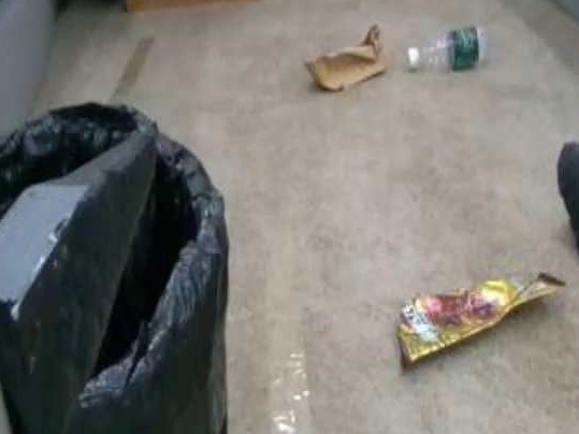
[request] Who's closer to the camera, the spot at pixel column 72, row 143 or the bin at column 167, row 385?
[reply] The bin at column 167, row 385.
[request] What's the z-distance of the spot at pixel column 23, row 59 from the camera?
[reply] About 107.1 centimetres.
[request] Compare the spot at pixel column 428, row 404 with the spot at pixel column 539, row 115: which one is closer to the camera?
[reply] The spot at pixel column 428, row 404.
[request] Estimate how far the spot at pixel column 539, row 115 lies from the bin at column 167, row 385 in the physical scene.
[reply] About 87.0 centimetres.
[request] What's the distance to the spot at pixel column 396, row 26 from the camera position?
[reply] About 130.4 centimetres.
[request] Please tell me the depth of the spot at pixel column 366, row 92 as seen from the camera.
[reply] About 105.1 centimetres.
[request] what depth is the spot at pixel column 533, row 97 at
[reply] About 97.8 centimetres.
